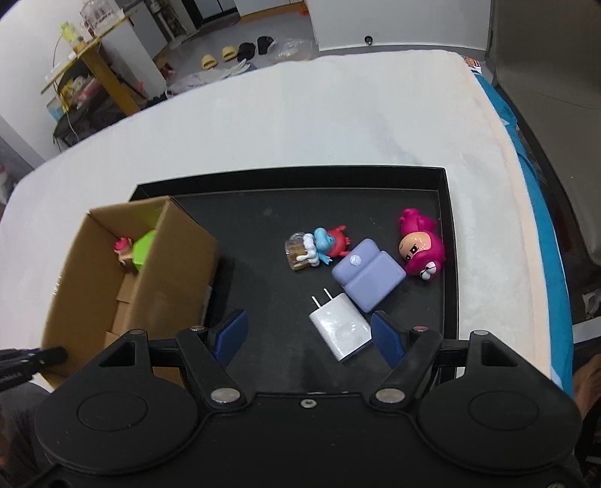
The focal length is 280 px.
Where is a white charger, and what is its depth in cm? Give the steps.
Location: (343, 327)
Edges: (326, 302), (358, 350)
Apparent span = sqrt((358 - 326)**2 + (350 - 302)**2) = 58 px
True span ~ 4.7 cm
Distance from the camera = focal length * true span / apparent span = 280 * 4.7 / 58 = 22.7 cm
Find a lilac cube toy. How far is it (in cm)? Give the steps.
Location: (368, 273)
Edges: (346, 294), (388, 254)
Apparent span = sqrt((388 - 346)**2 + (294 - 254)**2) = 58 px
True span ~ 4.4 cm
Distance from the camera = focal length * true span / apparent span = 280 * 4.4 / 58 = 21.2 cm
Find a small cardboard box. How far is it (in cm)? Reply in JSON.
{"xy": [98, 302], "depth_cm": 26.1}
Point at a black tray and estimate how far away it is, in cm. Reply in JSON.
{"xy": [253, 209], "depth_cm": 31.3}
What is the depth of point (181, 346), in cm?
7.8
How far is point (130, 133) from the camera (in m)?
0.510
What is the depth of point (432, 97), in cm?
32.8
